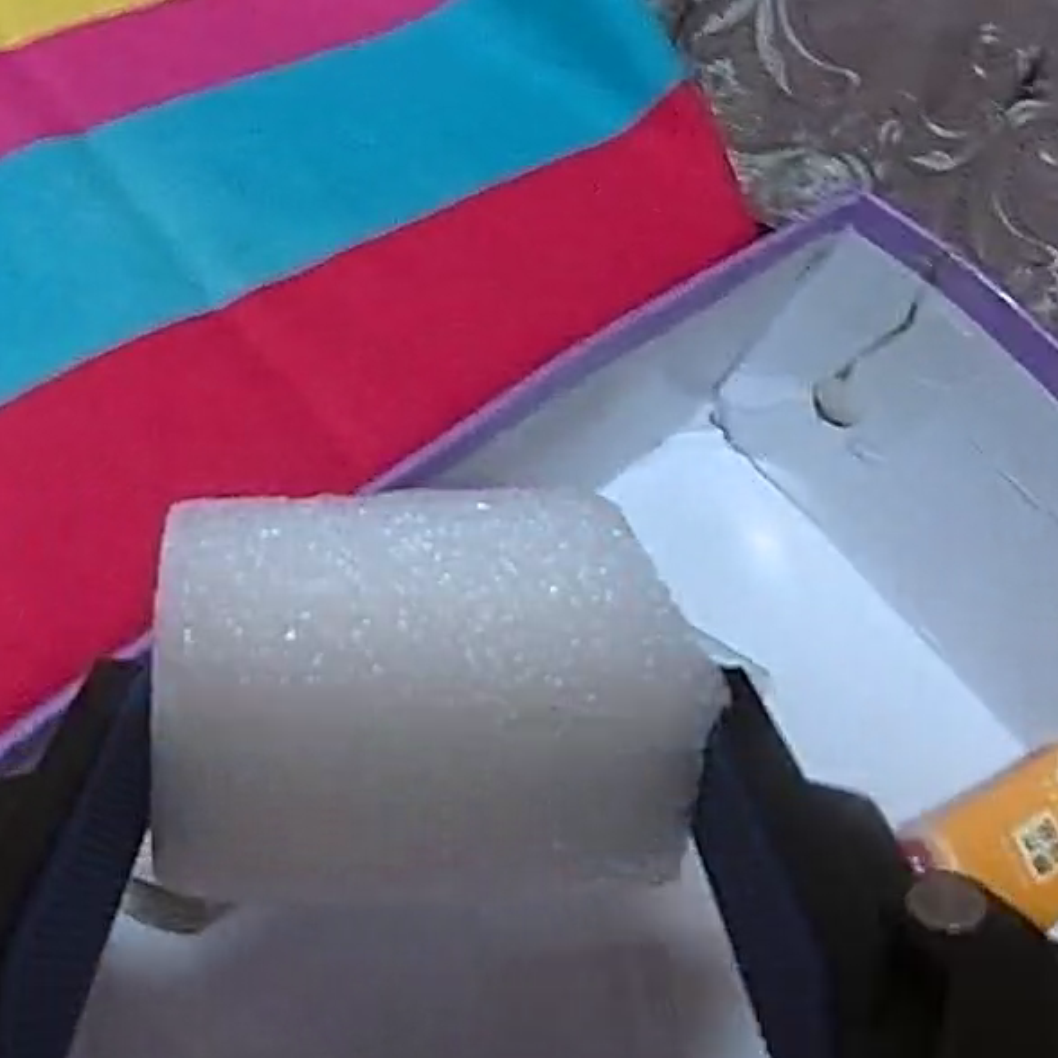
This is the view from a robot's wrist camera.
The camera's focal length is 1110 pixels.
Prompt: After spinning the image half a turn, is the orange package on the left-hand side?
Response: yes

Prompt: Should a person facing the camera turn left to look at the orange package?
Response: yes

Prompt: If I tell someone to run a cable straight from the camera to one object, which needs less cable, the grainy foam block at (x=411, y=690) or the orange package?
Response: the grainy foam block

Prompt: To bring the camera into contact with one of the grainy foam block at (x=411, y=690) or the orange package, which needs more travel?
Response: the orange package

